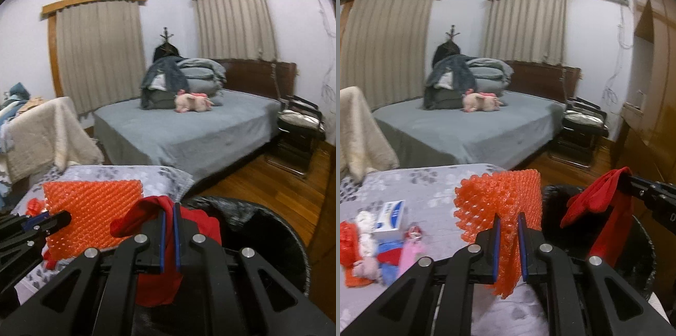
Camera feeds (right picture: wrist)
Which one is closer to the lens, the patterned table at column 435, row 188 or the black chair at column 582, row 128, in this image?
patterned table
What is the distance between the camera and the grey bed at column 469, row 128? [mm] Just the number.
854
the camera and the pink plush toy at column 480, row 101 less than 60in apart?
Yes
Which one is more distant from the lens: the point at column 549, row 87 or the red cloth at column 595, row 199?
point at column 549, row 87
